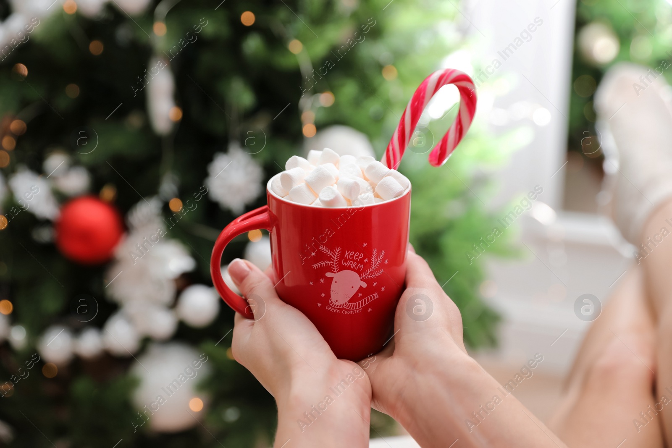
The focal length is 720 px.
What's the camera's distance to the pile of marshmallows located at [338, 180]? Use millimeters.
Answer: From the lens, the pile of marshmallows located at [338, 180] is about 471 mm away.
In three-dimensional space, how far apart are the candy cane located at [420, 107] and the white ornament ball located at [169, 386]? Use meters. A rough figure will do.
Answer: The vector from the candy cane located at [420, 107] to the white ornament ball located at [169, 386] has a length of 0.40 m.
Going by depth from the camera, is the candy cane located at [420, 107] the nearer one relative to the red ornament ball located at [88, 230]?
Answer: Yes.
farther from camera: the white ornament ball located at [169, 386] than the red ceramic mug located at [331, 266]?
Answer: Yes.
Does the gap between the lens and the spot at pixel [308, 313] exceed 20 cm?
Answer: Yes.
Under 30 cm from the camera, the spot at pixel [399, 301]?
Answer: No.
